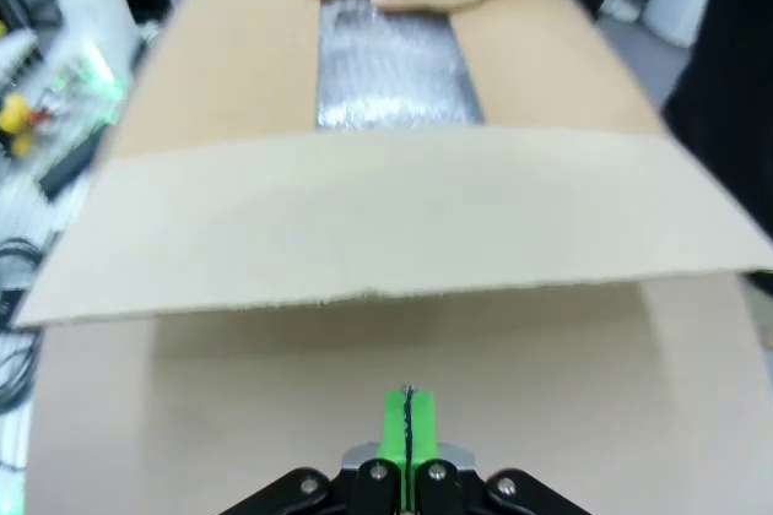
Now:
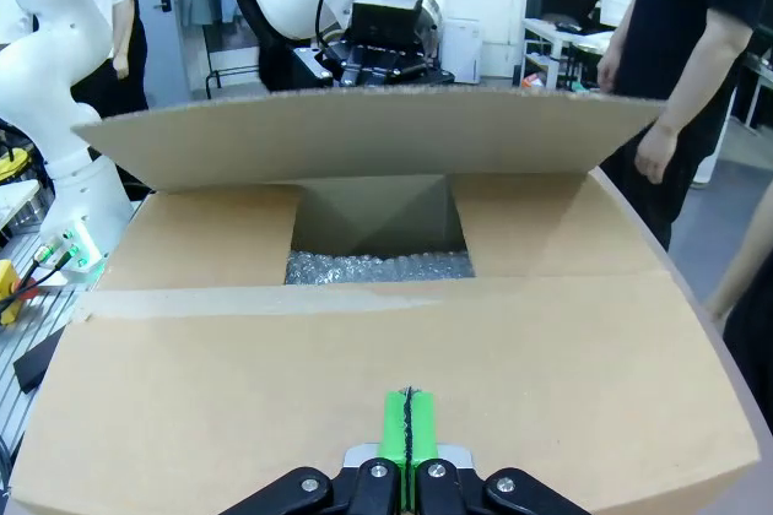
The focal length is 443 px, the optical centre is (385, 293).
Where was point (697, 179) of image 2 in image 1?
[676, 35]
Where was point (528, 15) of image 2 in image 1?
out of view
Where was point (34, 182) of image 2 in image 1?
[30, 35]
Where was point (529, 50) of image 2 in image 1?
out of view
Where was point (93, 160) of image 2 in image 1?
out of view
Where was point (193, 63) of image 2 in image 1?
out of view
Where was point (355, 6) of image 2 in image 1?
out of view
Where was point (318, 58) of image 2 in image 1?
out of view
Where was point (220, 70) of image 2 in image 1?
out of view
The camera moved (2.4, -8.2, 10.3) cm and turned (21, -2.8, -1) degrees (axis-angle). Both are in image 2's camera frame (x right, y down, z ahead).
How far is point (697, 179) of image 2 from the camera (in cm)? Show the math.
In image 1: (676, 35)
Lens distortion: too large to triangulate
Depth ≈ 224.5 cm
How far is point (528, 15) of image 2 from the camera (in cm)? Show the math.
In image 1: out of view, so can't triangulate
Depth ≈ 322.7 cm
